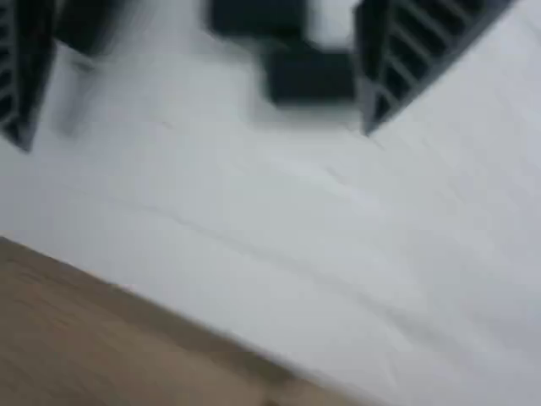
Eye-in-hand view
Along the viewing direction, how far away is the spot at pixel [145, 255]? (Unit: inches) ~10.2 inches
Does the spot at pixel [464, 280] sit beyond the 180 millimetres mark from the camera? yes
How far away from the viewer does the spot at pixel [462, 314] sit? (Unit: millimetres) ~253 millimetres
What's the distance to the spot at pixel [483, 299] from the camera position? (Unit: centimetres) ~25.3 centimetres
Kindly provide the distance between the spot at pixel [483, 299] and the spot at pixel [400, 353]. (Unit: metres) ~0.066 metres
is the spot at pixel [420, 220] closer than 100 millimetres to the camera no
